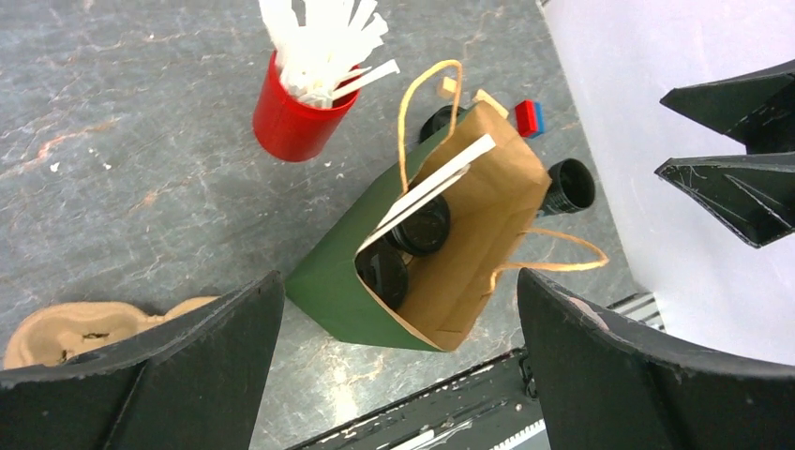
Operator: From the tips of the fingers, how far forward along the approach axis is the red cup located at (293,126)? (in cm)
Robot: 31.1
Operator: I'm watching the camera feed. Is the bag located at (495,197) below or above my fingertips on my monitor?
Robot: above
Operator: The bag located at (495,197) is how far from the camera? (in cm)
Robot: 47.7
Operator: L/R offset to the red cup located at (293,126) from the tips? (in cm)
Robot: left 12.5
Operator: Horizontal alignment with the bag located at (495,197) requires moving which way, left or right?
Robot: right
